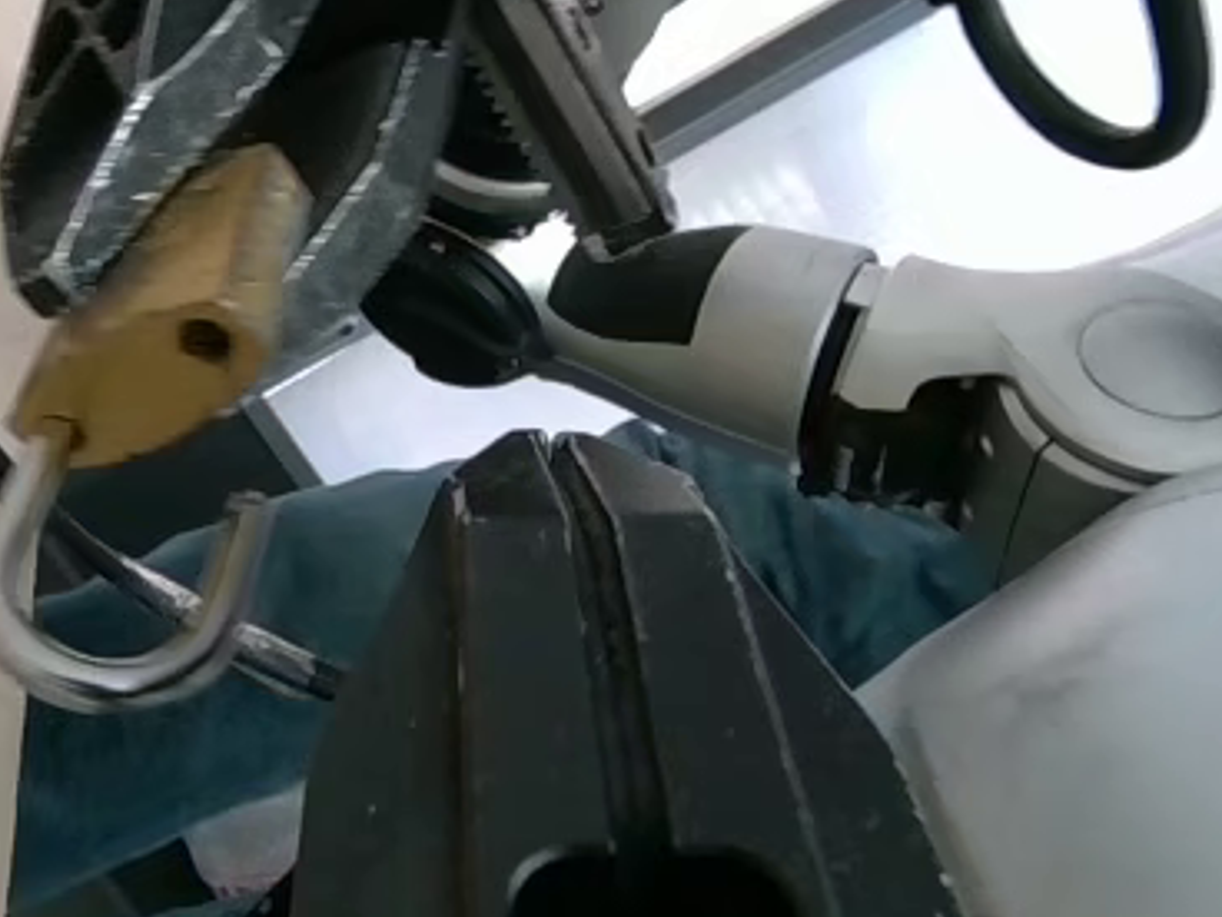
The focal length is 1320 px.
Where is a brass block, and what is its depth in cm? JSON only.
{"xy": [171, 313], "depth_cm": 9.8}
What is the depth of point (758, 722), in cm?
6.6
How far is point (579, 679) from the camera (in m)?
0.068
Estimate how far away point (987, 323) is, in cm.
31.3
